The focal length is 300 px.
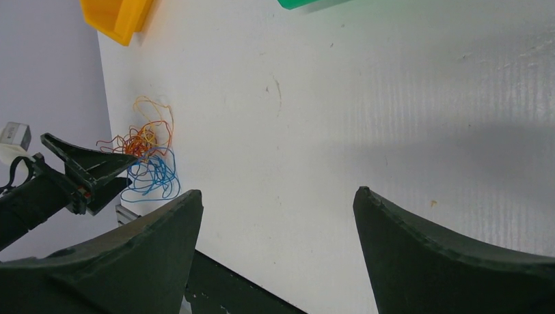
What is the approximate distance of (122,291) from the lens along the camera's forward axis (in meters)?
0.073

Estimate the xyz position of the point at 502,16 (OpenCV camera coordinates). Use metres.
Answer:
(0.123, -0.077, 0.158)

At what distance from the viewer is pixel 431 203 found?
200 millimetres

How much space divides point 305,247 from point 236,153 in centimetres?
13.9

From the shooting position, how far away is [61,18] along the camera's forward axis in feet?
2.299

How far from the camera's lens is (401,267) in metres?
0.091

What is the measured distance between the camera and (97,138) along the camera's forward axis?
766 millimetres

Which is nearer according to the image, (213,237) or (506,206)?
(506,206)

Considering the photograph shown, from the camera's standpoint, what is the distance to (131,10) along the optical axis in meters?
0.433

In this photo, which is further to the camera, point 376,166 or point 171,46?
point 171,46

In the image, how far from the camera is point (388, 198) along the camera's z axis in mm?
223

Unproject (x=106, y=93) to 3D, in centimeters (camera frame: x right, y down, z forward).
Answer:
(-42.2, -15.6, 71.5)

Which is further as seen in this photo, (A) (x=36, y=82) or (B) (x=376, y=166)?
(A) (x=36, y=82)

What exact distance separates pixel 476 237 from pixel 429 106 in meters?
0.088

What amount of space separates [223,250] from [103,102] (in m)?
0.589

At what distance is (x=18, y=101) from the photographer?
2.153ft

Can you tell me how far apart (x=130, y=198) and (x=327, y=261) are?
0.596 metres

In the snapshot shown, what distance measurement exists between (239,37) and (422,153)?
0.228 metres

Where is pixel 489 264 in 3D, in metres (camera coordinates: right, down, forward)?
(0.039, 0.020, 0.053)

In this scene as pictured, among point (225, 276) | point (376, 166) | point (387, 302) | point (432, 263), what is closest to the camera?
point (432, 263)

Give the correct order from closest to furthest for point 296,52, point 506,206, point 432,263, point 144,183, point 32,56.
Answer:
1. point 432,263
2. point 506,206
3. point 296,52
4. point 144,183
5. point 32,56

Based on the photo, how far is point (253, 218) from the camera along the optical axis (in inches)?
13.90

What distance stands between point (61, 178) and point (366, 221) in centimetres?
43.5
